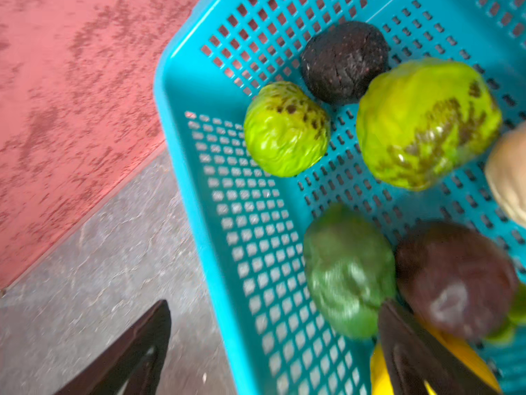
Operator: how much distance between gripper fingers and the fruit at pixel (425, 122)
Options: 13 inches | 5 inches | 7 inches | 9 inches
Robot: 5 inches
